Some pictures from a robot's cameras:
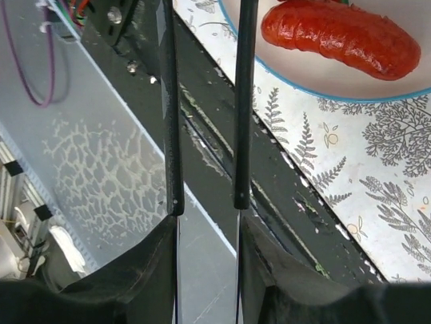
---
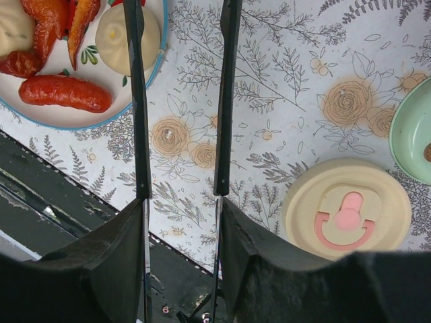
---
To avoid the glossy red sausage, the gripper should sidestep right.
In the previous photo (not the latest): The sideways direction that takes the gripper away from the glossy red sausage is left.
